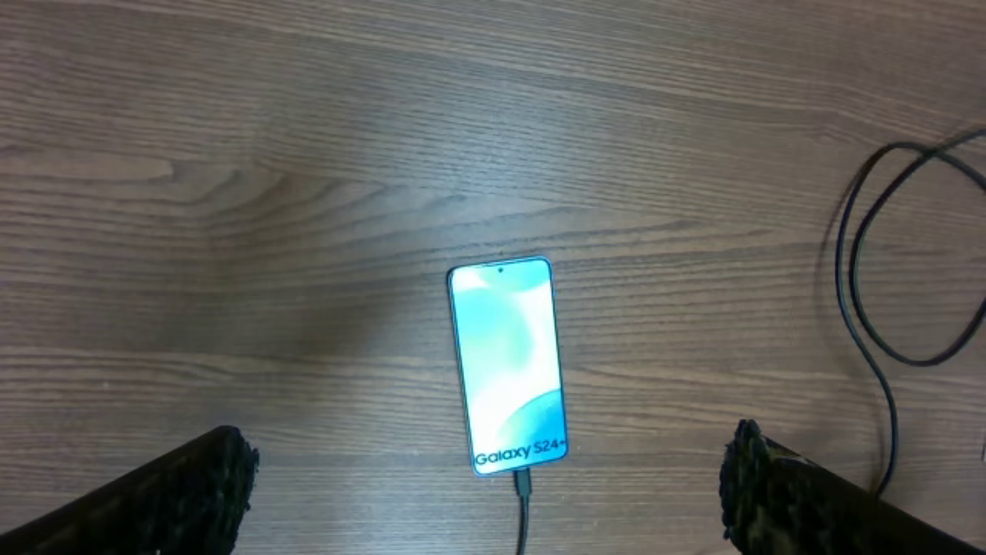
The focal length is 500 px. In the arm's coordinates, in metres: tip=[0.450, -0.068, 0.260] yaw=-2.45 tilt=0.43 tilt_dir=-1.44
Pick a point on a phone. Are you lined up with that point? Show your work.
Phone: pixel (501, 292)
Spot straight below the gripper: (401, 289)
Gap right in the image ~ 0.070 m
Gap up in the image ~ -0.001 m
Image right, in the arm's axes = (cos(yaw), sin(yaw)) = (cos(-2.45), sin(-2.45)) = (-0.770, -0.638)
Image up, in the arm's axes = (-sin(yaw), cos(yaw)) = (0.638, -0.770)
Move = gap right * image right + gap up * image up = 0.070 * (-0.770, -0.638) + (-0.001) * (0.638, -0.770) = (-0.055, -0.044) m
New position = tip + move = (0.450, -0.068) + (-0.055, -0.044) = (0.395, -0.112) m
Length of the move = sqrt((-0.055)**2 + (-0.044)**2) = 0.070 m
Lined up (within 0.02 m)? 0.070 >= 0.02, so no
